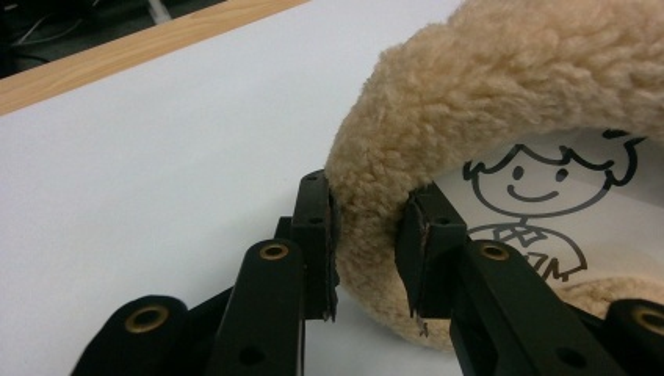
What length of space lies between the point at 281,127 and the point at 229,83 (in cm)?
6.1

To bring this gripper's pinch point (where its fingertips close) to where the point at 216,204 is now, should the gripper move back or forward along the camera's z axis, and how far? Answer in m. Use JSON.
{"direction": "forward", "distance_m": 0.075}

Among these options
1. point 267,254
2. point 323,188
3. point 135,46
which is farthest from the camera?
point 135,46

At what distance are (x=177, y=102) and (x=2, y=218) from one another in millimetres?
119

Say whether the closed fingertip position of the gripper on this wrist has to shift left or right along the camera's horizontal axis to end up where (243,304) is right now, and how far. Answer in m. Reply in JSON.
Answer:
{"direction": "left", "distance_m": 0.025}

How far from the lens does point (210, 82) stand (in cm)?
24.8

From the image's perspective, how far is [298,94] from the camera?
23.5 cm

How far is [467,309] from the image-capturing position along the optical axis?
0.073m

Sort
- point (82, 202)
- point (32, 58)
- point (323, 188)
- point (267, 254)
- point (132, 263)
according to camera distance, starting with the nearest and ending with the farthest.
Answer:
point (267, 254) < point (323, 188) < point (132, 263) < point (82, 202) < point (32, 58)

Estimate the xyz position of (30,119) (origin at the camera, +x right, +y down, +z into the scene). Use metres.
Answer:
(-0.210, -0.048, 0.235)

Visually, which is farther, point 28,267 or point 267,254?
point 28,267

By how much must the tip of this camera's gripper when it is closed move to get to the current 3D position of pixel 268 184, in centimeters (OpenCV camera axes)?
(-4.6, -1.0, 8.1)

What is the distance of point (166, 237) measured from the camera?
179 mm

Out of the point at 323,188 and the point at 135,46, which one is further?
the point at 135,46

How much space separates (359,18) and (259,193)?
185 mm

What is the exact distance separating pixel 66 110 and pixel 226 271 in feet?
0.596

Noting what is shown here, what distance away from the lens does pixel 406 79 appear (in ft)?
0.272

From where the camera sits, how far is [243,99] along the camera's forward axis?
23.5cm

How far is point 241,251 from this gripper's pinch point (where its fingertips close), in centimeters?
8.5

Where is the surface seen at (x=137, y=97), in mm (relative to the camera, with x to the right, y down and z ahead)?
(-140, -65, 242)

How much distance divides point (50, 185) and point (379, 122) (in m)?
0.215

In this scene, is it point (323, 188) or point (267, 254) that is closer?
point (267, 254)

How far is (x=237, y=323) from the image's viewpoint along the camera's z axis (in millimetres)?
54

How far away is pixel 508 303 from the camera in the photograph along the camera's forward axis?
0.189 ft

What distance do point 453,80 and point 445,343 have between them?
0.315 feet

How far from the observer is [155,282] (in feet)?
0.543

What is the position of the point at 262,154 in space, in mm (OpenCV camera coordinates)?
(-43, -21, 207)
